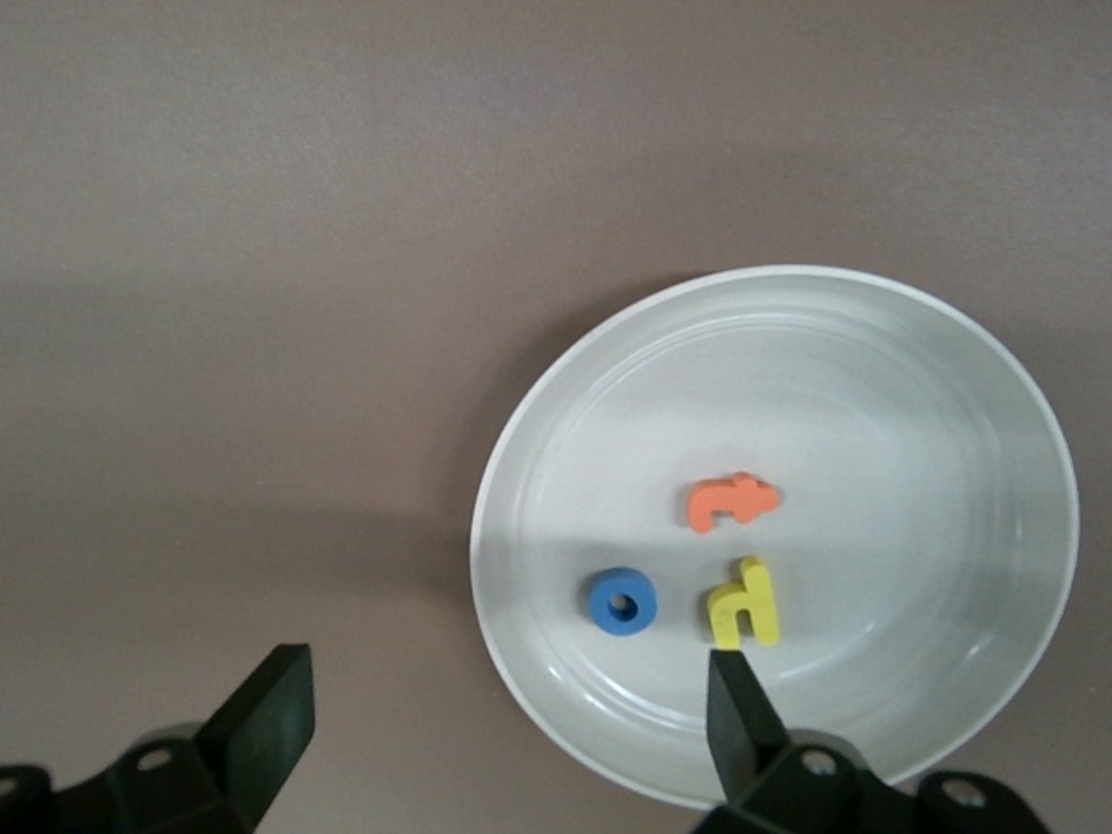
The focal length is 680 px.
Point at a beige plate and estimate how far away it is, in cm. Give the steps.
Position in the image: (869, 400)
Opposite edges: (471, 573), (1076, 491)
Size in pixels = √((1076 - 471)² + (573 - 491)²) = 611 px
Real size ≈ 19.7 cm
Distance = focal length · real size / size in pixels = 680 · 19.7 / 611 = 21.9 cm
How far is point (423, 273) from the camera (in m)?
0.229
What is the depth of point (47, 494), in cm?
25.7
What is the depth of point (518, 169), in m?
0.219
